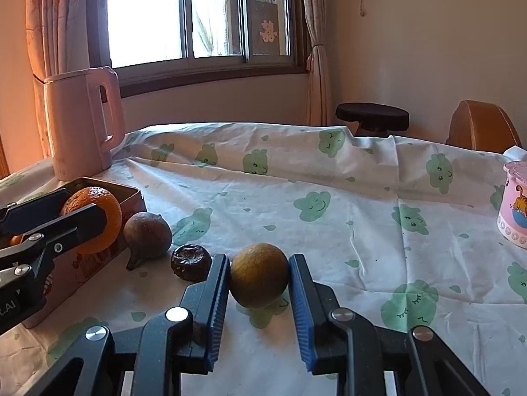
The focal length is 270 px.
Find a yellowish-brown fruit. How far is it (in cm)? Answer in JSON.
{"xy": [260, 274], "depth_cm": 10.5}
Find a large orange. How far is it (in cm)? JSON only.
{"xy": [113, 221], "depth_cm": 15.4}
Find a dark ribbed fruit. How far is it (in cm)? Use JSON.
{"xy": [190, 261], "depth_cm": 22.4}
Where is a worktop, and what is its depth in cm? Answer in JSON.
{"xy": [364, 196], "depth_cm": 34.3}
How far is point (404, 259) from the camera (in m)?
0.23
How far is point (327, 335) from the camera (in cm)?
7.0
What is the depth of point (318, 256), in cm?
25.2
